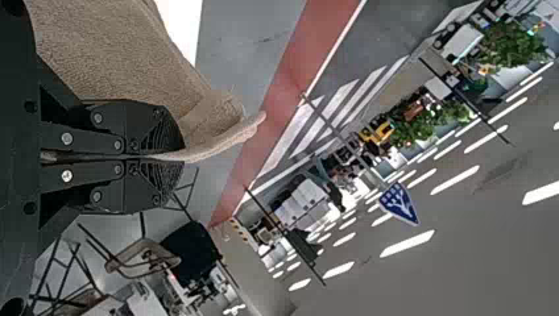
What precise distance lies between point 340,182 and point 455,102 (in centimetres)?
589.1

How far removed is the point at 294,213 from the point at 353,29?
7301 millimetres

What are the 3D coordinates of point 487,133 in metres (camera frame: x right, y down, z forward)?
(5.822, -0.652, 7.939)

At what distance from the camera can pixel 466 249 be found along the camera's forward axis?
11.080 ft

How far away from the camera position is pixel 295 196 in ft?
30.28

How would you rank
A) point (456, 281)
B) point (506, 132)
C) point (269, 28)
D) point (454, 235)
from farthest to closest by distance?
point (506, 132), point (454, 235), point (456, 281), point (269, 28)

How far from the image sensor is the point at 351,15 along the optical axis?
279.6 cm

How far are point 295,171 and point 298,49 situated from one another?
215.01 inches

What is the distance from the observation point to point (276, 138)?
174.65 inches

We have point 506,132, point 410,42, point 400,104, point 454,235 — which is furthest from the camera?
point 400,104

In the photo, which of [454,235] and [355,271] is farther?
[355,271]

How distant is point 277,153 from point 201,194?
5.227 feet

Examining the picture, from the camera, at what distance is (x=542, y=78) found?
9.09m

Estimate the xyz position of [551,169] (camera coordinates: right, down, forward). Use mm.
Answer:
(3456, 158, 3595)

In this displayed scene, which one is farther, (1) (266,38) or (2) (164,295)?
(2) (164,295)

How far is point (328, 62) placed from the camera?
338.0 cm

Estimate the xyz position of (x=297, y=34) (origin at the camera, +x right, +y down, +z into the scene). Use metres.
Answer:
(0.153, -1.058, 2.466)

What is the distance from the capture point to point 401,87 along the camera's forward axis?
7.74 metres

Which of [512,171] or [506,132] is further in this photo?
[506,132]

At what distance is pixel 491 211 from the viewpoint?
3785 mm

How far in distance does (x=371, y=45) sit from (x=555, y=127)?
143.48 inches

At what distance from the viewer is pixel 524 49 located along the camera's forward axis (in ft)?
22.91

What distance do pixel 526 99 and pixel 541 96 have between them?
0.91 m
